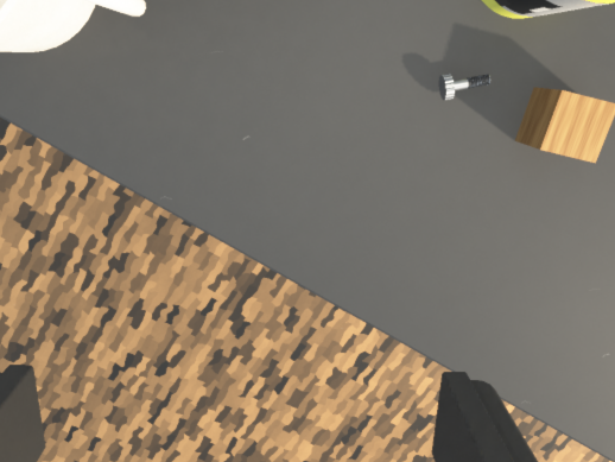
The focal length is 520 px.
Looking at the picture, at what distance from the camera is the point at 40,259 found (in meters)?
0.98

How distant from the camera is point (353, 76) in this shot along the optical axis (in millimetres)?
298

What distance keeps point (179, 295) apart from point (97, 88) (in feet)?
2.49

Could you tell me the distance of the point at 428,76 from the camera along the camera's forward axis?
0.30 meters

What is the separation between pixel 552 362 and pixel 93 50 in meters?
0.35

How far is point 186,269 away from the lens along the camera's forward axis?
99.7 centimetres

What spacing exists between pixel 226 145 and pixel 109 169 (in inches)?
2.80

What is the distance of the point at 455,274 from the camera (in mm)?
340

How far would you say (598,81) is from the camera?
30.6 centimetres

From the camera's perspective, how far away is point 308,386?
109.0cm

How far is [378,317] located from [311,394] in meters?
0.80

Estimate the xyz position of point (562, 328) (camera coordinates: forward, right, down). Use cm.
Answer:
(35.5, 16.8, 6.4)

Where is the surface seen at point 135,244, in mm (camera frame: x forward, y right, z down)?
(977, -323, 24)

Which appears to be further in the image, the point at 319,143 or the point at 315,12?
the point at 319,143

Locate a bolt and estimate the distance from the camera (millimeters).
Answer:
(458,84), 293 millimeters

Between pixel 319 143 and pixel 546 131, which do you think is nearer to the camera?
pixel 546 131

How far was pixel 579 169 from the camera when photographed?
0.32m

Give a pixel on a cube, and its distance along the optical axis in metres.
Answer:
[566,124], 0.280 metres
